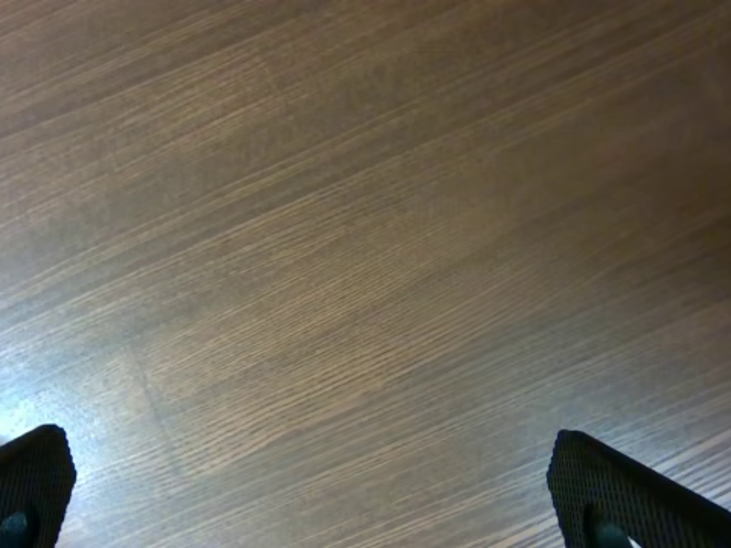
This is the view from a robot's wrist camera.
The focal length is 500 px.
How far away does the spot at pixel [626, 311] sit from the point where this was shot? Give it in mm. It's 336 millimeters away.
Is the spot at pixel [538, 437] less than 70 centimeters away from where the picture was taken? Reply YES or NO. YES
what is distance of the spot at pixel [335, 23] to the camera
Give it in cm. It's roughly 33.7 centimeters from the lens.
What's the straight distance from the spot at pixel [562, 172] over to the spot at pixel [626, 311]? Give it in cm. Estimated: 9.8 centimeters.
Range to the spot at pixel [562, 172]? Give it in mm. That's 339 millimeters.
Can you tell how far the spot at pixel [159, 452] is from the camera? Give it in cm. Approximately 31.3 centimeters.
